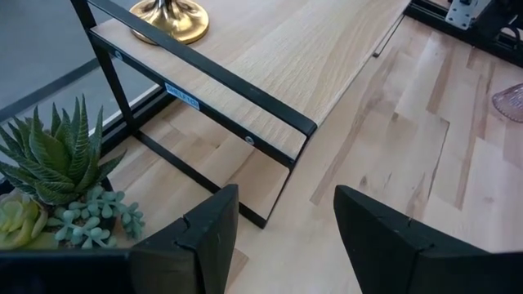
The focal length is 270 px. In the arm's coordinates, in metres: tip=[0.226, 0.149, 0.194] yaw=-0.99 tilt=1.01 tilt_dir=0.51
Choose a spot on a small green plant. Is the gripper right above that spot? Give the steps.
Small green plant: pixel (57, 172)
Where the gripper would land: (251, 288)
Gap right in the picture ≈ -0.157 m
Gap up in the picture ≈ 0.054 m
Picture right, in the arm's axes = (cos(yaw), sin(yaw)) = (cos(-0.99), sin(-0.99)) = (0.549, -0.836)
Picture up, in the arm's axes = (-sin(yaw), cos(yaw)) = (0.836, 0.549)
Move = gap right * picture right + gap up * picture up = -0.157 * (0.549, -0.836) + 0.054 * (0.836, 0.549) = (-0.041, 0.161) m
Goal = tip + move = (0.226, 0.149) + (-0.041, 0.161) = (0.185, 0.310) m
Length of the move = sqrt((-0.041)^2 + 0.161^2) = 0.166 m
Lined up (within 0.02 m)? 0.166 >= 0.02, so no
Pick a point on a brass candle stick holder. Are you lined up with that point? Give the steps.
Brass candle stick holder: pixel (178, 16)
Where the gripper would land: (251, 288)
Gap right in the picture ≈ -0.080 m
Gap up in the picture ≈ 0.166 m
Picture right, in the arm's axes = (cos(yaw), sin(yaw)) = (cos(-0.99), sin(-0.99)) = (0.549, -0.836)
Picture up, in the arm's axes = (-sin(yaw), cos(yaw)) = (0.836, 0.549)
Move = gap right * picture right + gap up * picture up = -0.080 * (0.549, -0.836) + 0.166 * (0.836, 0.549) = (0.095, 0.158) m
Goal = tip + move = (0.226, 0.149) + (0.095, 0.158) = (0.321, 0.307) m
Length of the move = sqrt(0.095^2 + 0.158^2) = 0.184 m
Lined up (within 0.02 m)? 0.184 >= 0.02, so no
